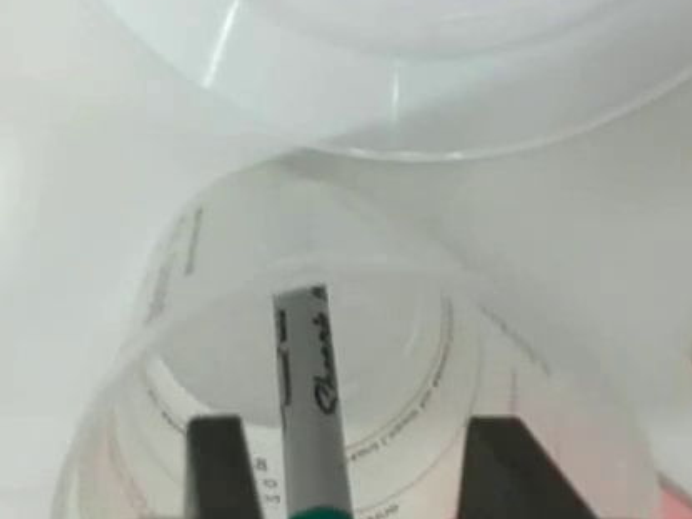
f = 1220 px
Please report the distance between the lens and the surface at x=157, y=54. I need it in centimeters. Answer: 27.3 cm
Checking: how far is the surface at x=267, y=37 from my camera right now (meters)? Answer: 0.275 m
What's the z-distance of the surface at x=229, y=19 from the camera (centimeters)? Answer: 27.3 cm
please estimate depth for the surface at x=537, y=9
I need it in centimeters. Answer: 28.1 cm
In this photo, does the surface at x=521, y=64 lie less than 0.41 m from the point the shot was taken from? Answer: Yep
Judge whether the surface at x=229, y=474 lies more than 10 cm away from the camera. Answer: Yep
